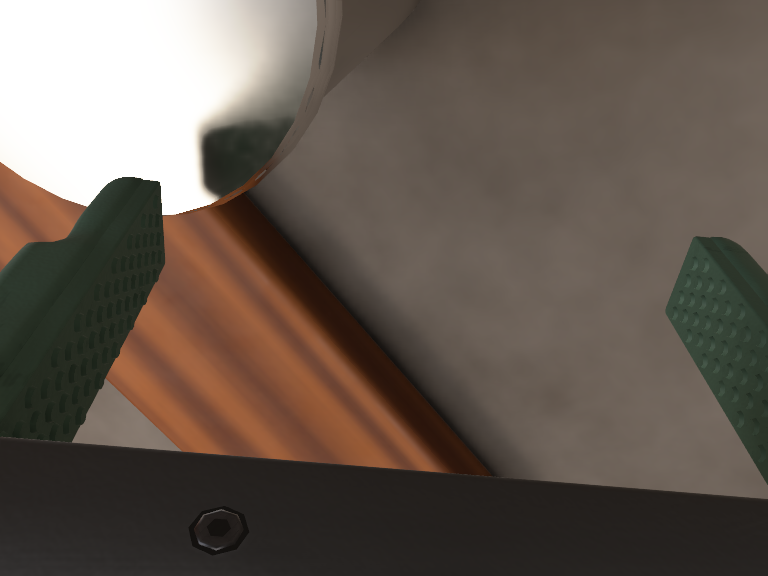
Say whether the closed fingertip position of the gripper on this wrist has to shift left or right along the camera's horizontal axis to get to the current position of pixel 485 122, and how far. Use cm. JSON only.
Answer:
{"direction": "right", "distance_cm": 3.0}

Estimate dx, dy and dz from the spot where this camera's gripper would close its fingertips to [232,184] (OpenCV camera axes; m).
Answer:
(-0.042, -0.014, 0.003)

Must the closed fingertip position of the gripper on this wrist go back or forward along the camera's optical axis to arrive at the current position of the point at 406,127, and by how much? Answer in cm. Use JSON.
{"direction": "forward", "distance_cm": 13.0}

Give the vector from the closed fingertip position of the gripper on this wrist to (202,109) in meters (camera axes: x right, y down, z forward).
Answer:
(-0.047, -0.029, -0.005)

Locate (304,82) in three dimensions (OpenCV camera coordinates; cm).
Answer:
(-1.6, -4.0, 13.9)

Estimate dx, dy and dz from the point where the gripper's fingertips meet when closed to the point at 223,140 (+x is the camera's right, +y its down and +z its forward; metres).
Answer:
(-0.043, -0.023, -0.002)

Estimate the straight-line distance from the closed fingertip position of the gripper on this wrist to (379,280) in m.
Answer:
0.173

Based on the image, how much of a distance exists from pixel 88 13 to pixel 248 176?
0.045 metres

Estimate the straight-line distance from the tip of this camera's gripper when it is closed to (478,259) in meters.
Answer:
0.157

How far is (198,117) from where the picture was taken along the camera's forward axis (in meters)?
0.149

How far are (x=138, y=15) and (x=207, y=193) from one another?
39mm

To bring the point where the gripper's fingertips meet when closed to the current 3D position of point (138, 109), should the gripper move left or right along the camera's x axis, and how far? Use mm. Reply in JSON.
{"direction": "left", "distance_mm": 62}

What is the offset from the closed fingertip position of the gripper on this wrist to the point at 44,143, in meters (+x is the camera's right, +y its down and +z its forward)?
(-0.087, -0.025, 0.011)

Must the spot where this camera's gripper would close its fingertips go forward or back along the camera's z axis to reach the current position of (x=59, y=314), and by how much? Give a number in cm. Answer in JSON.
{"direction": "back", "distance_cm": 5.0}

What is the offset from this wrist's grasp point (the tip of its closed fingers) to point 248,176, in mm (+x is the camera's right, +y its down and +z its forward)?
(-38, -16, 1)

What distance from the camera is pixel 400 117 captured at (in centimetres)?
28.1

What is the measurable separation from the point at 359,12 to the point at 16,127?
0.083 meters

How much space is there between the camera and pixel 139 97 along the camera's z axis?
150 mm

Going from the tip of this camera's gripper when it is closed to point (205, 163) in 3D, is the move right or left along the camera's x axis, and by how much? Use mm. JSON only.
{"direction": "left", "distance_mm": 48}

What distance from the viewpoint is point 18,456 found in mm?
63
